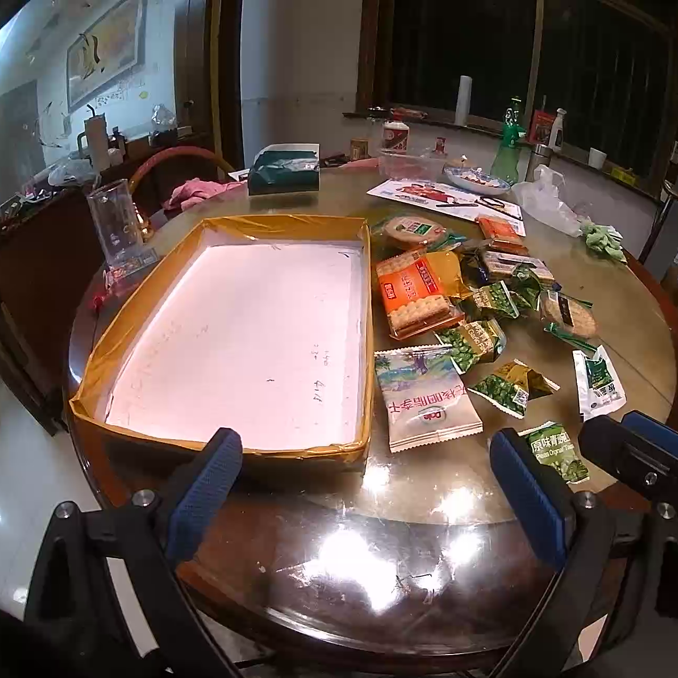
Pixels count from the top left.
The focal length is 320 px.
For a two-finger grasp, how wide is the white Dole pouch, in millimetres? 60 millimeters
Tell me the distance between the camera and the orange cracker pack. (Unit: millimetres) 292 millimeters
which of the round table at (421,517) and the green tissue box does the camera see from farther away the green tissue box
What's the depth to the green bottle, in millimetres? 775 millimeters
The leaflet — depth, in millimetres? 607 millimeters
